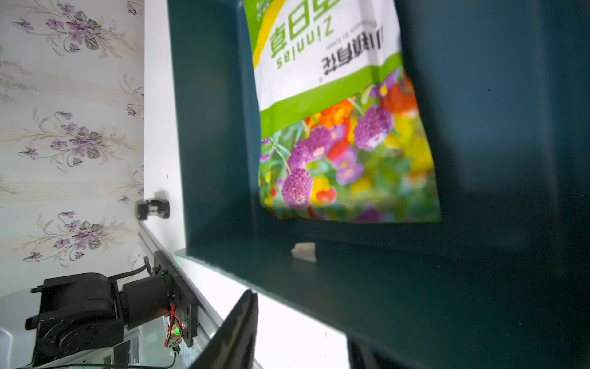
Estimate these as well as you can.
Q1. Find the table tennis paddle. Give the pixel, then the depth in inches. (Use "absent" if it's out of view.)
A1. absent

